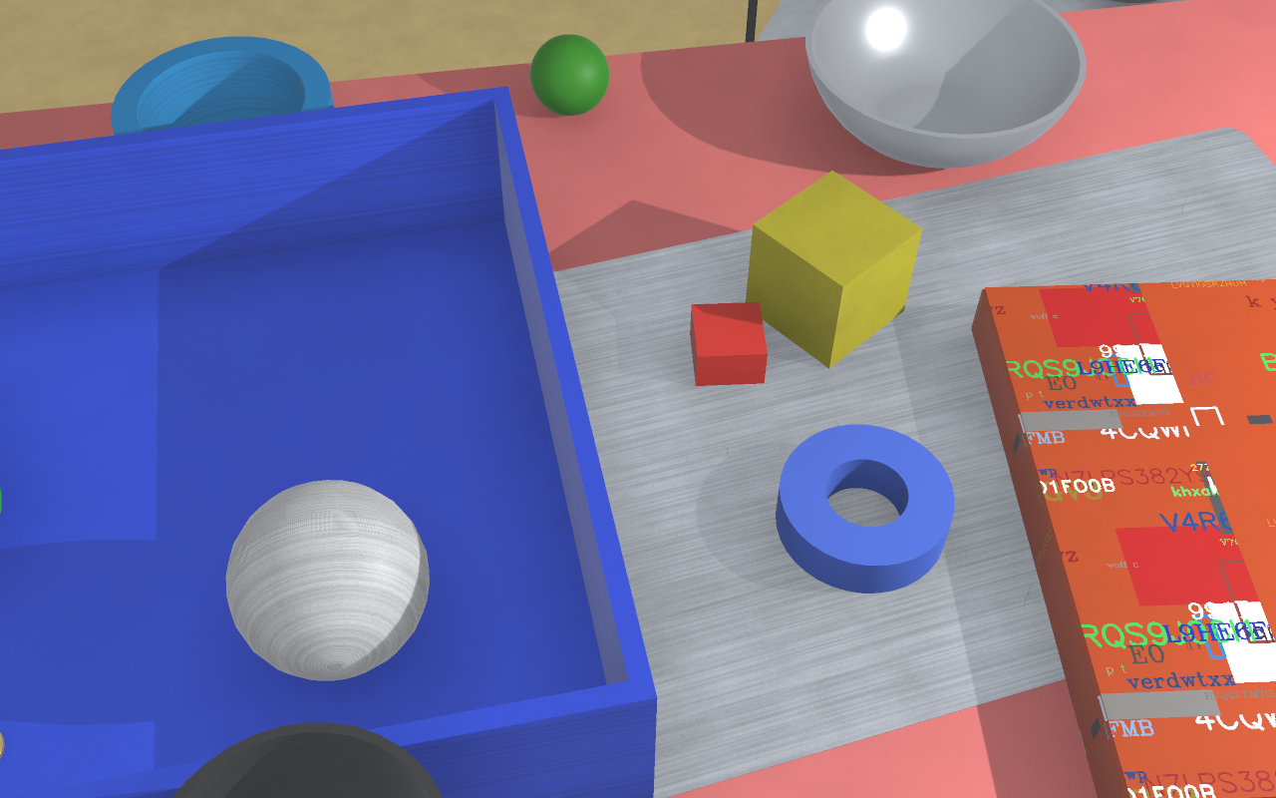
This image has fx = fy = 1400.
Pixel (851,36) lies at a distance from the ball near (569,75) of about 15 cm.
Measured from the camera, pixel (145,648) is 51 cm away.
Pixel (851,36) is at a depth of 72 cm.
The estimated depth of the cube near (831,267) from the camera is 57 cm.
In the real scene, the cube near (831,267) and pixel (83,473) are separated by 31 cm, point to point.
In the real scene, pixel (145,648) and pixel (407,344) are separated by 17 cm, point to point.
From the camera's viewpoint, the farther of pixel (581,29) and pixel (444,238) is pixel (581,29).
